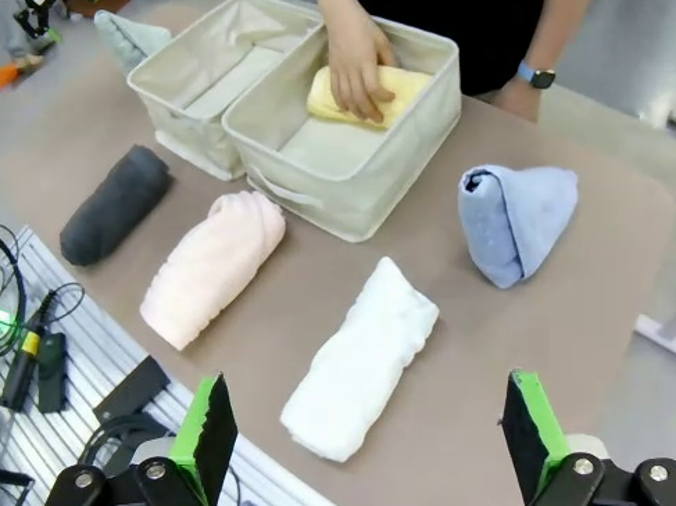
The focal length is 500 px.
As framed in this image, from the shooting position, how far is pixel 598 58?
1.959m

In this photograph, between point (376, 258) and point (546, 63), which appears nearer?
point (376, 258)

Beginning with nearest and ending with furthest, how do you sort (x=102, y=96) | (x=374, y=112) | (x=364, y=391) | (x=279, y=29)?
(x=364, y=391) < (x=374, y=112) < (x=279, y=29) < (x=102, y=96)

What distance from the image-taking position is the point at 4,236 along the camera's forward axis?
1880mm

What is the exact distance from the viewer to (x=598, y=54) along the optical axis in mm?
1975

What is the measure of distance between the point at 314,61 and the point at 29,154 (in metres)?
0.644

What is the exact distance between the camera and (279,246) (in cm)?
68.9

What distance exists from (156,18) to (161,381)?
82.9cm

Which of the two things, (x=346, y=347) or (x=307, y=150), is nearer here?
(x=346, y=347)

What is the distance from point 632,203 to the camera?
0.621 metres

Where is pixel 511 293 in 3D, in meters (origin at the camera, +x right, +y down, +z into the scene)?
(0.213, 0.051, 0.596)

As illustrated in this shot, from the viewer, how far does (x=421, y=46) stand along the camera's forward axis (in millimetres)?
671

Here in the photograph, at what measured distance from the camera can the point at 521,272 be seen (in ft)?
1.891

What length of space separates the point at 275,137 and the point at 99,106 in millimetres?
458

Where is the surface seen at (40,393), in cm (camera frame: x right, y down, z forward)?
(-54.7, 25.8, 79.4)

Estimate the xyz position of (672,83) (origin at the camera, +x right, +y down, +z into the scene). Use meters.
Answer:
(1.497, -0.760, 1.833)

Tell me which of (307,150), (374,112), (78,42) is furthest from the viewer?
(78,42)

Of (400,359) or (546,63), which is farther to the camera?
(546,63)

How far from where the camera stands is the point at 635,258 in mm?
582

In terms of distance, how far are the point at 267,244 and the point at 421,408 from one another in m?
0.274

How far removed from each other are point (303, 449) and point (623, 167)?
58.6 cm

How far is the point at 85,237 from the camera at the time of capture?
68.6 centimetres

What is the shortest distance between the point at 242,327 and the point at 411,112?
0.343 m
